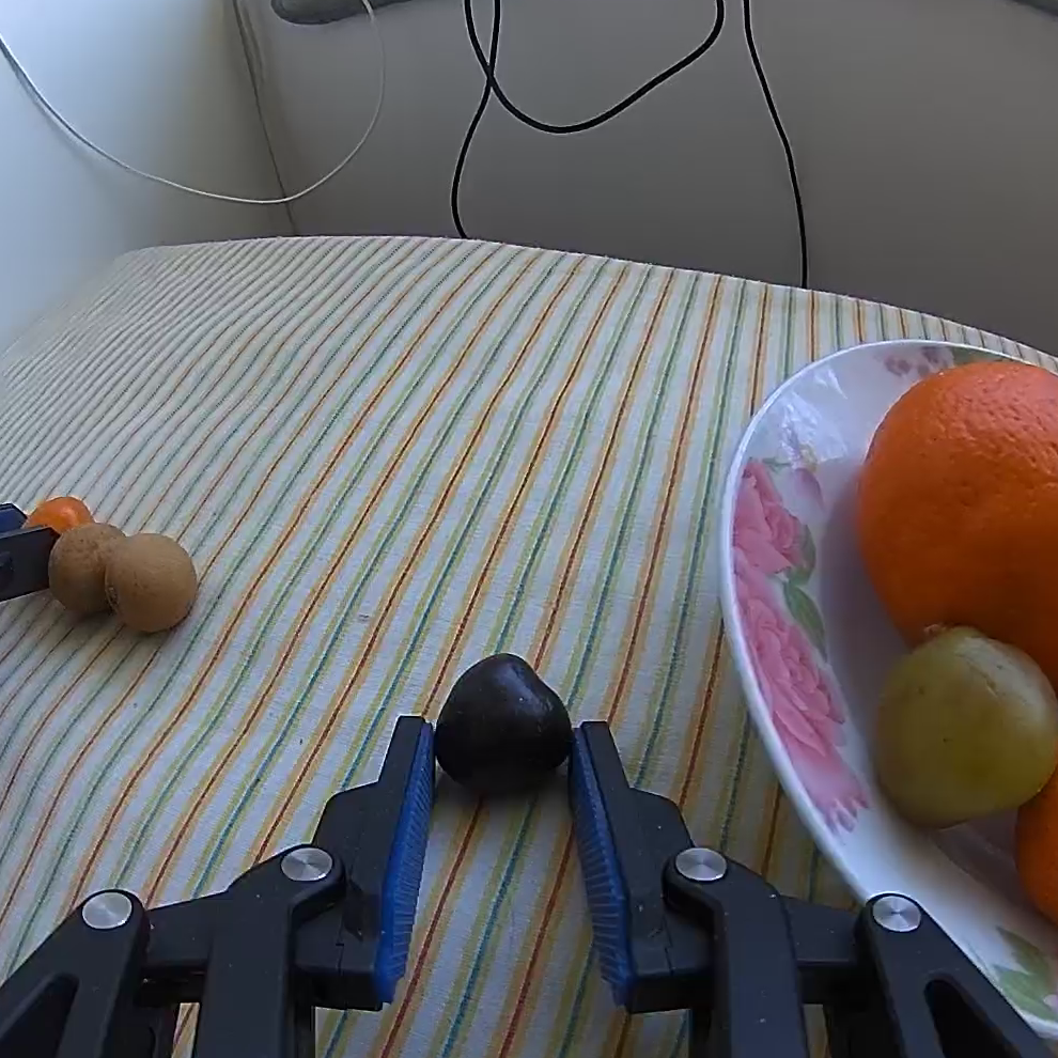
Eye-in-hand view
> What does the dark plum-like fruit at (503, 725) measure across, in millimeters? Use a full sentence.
To fit around the dark plum-like fruit at (503, 725), the fingers should spread 24 mm.
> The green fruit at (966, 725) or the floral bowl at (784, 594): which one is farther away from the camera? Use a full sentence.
Between the green fruit at (966, 725) and the floral bowl at (784, 594), the greater distance from the camera belongs to the floral bowl.
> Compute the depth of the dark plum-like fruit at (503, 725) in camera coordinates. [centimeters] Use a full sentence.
Relative to the camera, the dark plum-like fruit at (503, 725) sits at a depth of 11.3 cm.
